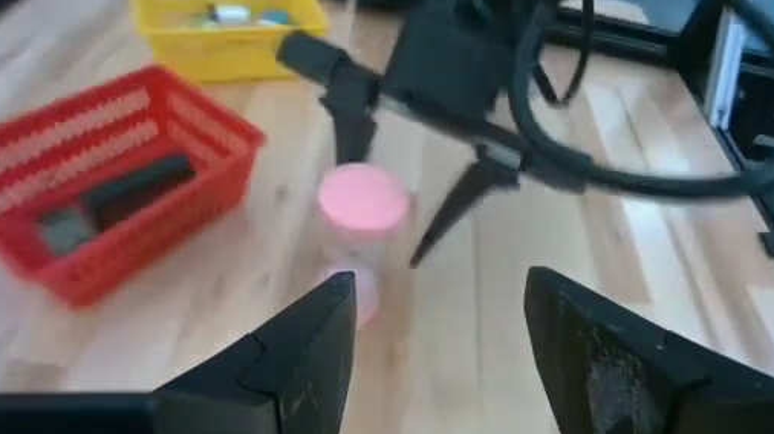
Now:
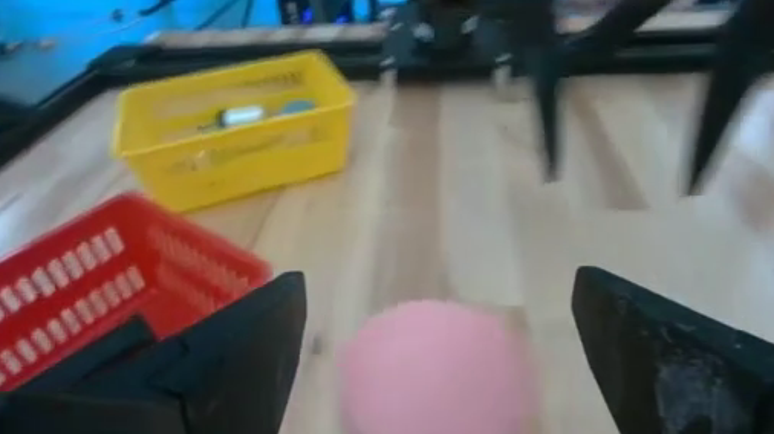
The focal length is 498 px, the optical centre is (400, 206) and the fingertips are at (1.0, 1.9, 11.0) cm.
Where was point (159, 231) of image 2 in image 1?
[179, 97]
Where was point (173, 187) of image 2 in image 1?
[179, 63]
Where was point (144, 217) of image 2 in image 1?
[168, 85]
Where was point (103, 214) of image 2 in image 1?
[137, 78]
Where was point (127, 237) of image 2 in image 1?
[152, 98]
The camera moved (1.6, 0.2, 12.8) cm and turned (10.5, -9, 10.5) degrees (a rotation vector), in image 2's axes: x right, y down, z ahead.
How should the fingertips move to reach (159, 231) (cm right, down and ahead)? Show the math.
Match in image 1: (179, 97)
Lens distortion: small
Corrected for the turn = (179, 97) rotated by (-10.5, 9, -10.5) degrees = (263, 225)
Disparity in x = 263 − 159 = 104 px
Pixels from centre = 263 − 400 = -137 px
Depth = (focal length × move right − pixels from centre × move ahead) / disparity = (498 × 1.6 − (-137) × 12.8) / 104 = (796.8 − (-1753.6)) / 104 = 2550.4 / 104 = 24.5 cm
Right of the camera = (x − centre x) × depth / focal length = (159 − 400) × 24.5 / 498 = -11.9 cm
Down from the camera = (y − centre y) × depth / focal length = (231 − 206) × 24.5 / 498 = 1.2 cm
From the fingertips = (right, down, depth) − fingertips = (-11.9, 1.2, 24.5) − (1.0, 1.9, 11.0) = (-12.9, -0.7, 13.5) cm
Between the fingers? no
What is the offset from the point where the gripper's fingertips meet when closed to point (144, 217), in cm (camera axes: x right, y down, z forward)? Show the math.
Match in image 1: (168, 85)
Lens distortion: small
Corrected for the turn = (168, 85) rotated by (-10.5, 9, -10.5) degrees = (252, 216)
Disparity in x = 252 − 144 = 108 px
Pixels from centre = 252 − 400 = -148 px
Depth = (focal length × move right − pixels from centre × move ahead) / disparity = (498 × 1.6 − (-148) × 12.8) / 108 = (796.8 − (-1894.4)) / 108 = 2691.2 / 108 = 24.9 cm
Right of the camera = (x − centre x) × depth / focal length = (144 − 400) × 24.9 / 498 = -12.8 cm
Down from the camera = (y − centre y) × depth / focal length = (217 − 206) × 24.9 / 498 = 0.5 cm
From the fingertips = (right, down, depth) − fingertips = (-12.8, 0.5, 24.9) − (1.0, 1.9, 11.0) = (-13.8, -1.4, 13.9) cm
Between the fingers? no
